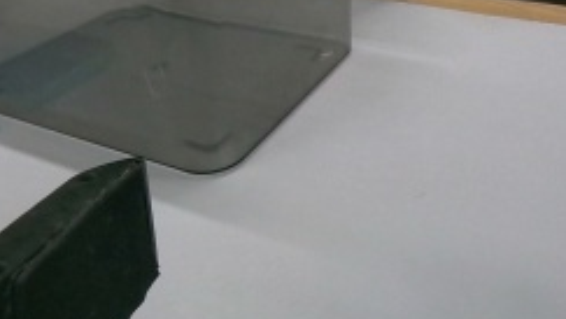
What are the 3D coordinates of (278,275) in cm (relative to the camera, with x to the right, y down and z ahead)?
(-0.1, 4.5, 19.8)

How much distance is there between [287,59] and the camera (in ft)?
0.875

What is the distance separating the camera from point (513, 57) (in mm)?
320

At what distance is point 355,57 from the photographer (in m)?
0.338

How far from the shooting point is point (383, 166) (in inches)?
9.61

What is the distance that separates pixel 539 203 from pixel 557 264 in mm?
35

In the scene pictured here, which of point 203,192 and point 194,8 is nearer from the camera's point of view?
point 194,8

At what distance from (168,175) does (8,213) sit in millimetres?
72

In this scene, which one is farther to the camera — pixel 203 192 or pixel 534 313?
pixel 203 192

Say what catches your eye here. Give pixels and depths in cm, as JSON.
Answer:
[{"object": "box", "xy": [138, 40], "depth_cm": 21.6}]

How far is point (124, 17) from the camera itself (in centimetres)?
21.2

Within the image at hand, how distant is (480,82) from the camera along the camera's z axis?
11.69 inches

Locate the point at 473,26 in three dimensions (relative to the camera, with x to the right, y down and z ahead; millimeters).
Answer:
(143, -99, 362)

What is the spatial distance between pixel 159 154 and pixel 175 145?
1.5 centimetres

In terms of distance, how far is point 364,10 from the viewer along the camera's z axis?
403 millimetres

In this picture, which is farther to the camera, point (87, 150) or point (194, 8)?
point (87, 150)

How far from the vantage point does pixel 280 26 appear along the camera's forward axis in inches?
9.92

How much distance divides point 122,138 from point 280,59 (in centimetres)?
9.0
